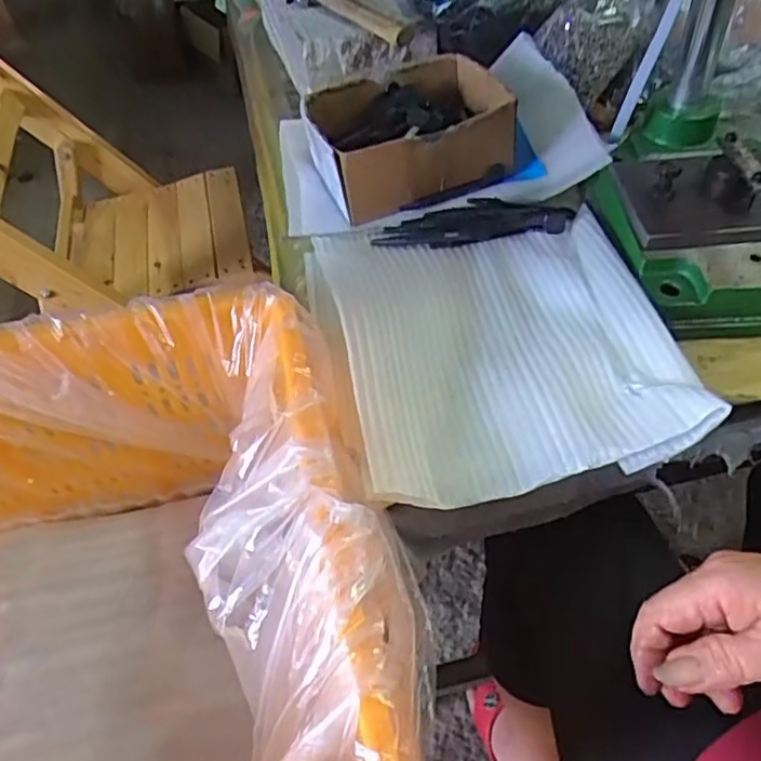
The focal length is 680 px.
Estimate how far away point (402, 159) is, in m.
0.56
